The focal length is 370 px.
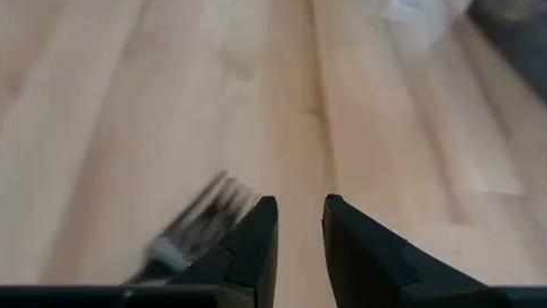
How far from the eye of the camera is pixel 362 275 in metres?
0.079

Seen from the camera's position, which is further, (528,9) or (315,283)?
(528,9)

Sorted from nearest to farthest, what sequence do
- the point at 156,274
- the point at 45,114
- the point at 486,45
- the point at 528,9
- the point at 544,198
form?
1. the point at 156,274
2. the point at 45,114
3. the point at 544,198
4. the point at 528,9
5. the point at 486,45

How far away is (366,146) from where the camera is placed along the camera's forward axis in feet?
0.772

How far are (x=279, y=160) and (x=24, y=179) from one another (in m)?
0.131

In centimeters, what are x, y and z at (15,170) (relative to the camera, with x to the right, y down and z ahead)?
(-12.7, 0.8, 17.7)

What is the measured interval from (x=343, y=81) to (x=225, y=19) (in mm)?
103

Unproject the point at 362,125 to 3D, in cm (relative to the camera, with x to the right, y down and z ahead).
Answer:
(6.0, -1.9, 24.5)

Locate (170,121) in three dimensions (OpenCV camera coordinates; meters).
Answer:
(-0.061, -0.019, 0.213)

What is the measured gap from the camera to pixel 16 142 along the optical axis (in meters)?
0.185

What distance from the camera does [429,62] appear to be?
1.001 ft

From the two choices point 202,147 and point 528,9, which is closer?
point 202,147

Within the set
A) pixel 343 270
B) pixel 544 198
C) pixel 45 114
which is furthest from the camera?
pixel 544 198

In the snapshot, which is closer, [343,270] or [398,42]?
[343,270]

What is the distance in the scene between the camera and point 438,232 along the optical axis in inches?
8.23

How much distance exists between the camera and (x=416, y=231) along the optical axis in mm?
206

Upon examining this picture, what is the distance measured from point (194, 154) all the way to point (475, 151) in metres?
0.192

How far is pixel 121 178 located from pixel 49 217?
0.119ft

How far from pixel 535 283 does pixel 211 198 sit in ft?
0.606

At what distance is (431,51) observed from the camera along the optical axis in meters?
0.316

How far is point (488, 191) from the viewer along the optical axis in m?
0.235

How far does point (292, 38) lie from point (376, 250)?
0.780 feet

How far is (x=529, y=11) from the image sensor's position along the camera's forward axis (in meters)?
0.304
